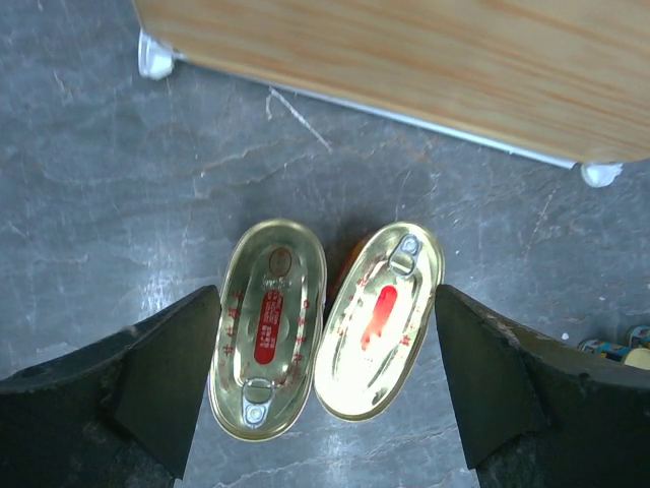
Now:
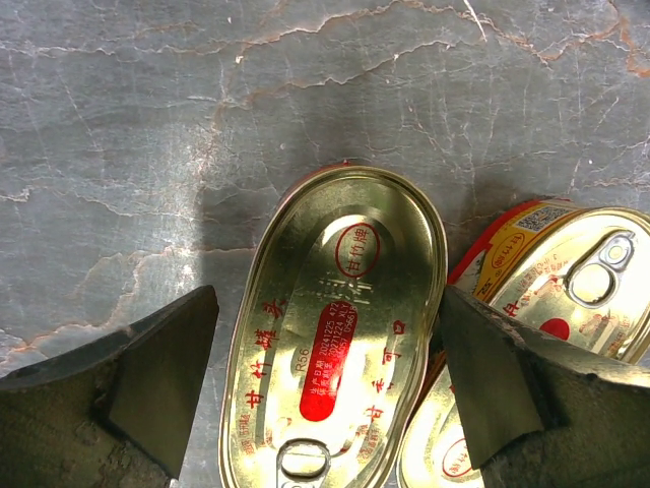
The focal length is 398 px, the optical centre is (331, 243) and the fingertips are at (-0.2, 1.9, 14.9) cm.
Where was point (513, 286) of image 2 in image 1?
[358, 269]
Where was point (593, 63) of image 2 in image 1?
[391, 156]
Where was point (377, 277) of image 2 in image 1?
[292, 275]
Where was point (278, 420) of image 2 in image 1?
[242, 364]
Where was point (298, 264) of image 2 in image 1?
[249, 272]
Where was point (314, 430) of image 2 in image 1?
[263, 370]
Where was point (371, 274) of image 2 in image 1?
[288, 274]
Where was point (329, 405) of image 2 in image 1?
[271, 353]
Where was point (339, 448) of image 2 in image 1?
[279, 382]
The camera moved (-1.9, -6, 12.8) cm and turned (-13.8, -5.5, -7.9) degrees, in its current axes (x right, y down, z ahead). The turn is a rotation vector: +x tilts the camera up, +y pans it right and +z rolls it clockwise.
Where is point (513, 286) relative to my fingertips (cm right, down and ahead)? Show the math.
Same point in image 1: (358, 269)
Lens distortion: small
Without the rotation = (358, 269) rotated by (13.8, 5.5, 7.9) degrees = (400, 179)
Disparity in x = 400 − 513 = -113 px
Pixels from centre = 400 − 331 = 69 px
Depth = (focal length × move right − pixels from centre × move ahead) ÷ disparity = (398 × (-1.9) − 69 × 12.8) ÷ (-113) = (-756.2 − 883.2) ÷ (-113) = -1639.4 ÷ (-113) = 14.5 cm
Right of the camera = (x − centre x) × depth ÷ focal length = (513 − 331) × 14.5 ÷ 398 = 6.6 cm
Down from the camera = (y − centre y) × depth ÷ focal length = (286 − 243) × 14.5 ÷ 398 = 1.6 cm
From the fingertips = (right, down, depth) − fingertips = (6.6, 1.6, 14.5) − (-0.2, 1.9, 14.9) = (6.8, -0.3, -0.4) cm
Is that point where the fingertips would close? no
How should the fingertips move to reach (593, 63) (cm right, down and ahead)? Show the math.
Same point in image 1: (391, 156)
Lens distortion: small
Without the rotation = (391, 156) rotated by (13.8, 5.5, 7.9) degrees = (458, 58)
Disparity in x = 458 − 593 = -135 px
Pixels from centre = 458 − 331 = 127 px
Depth = (focal length × move right − pixels from centre × move ahead) ÷ disparity = (398 × (-1.9) − 127 × 12.8) ÷ (-135) = (-756.2 − 1625.6) ÷ (-135) = -2381.8 ÷ (-135) = 17.6 cm
Right of the camera ≈ 11.8 cm
Down from the camera ≈ -8.1 cm
From the fingertips = (right, down, depth) − fingertips = (11.8, -8.1, 17.6) − (-0.2, 1.9, 14.9) = (12.0, -10.0, 2.7) cm
Is that point where the fingertips would close? no
